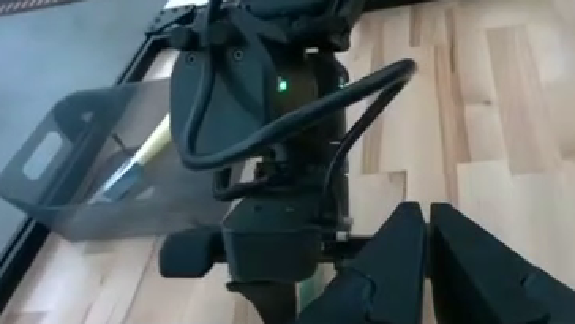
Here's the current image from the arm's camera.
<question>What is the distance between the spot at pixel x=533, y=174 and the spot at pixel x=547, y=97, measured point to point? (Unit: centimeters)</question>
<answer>My estimate is 9.5cm.</answer>
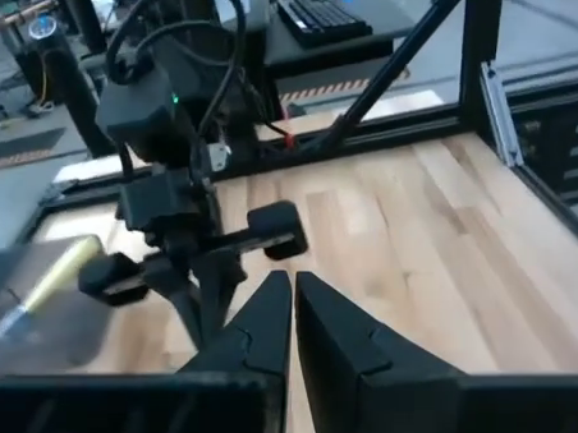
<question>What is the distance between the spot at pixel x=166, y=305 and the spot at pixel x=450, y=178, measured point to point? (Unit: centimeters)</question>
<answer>My estimate is 41.0cm.</answer>
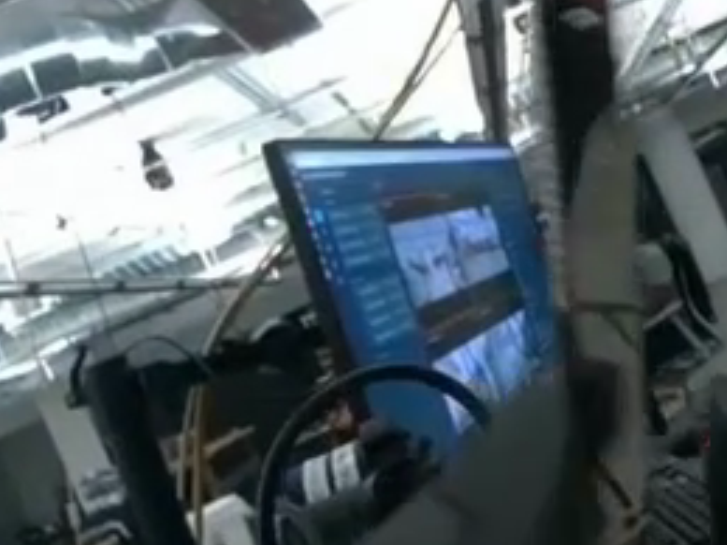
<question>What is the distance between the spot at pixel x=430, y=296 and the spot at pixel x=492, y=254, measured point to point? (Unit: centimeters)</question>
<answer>My estimate is 23.1cm.</answer>
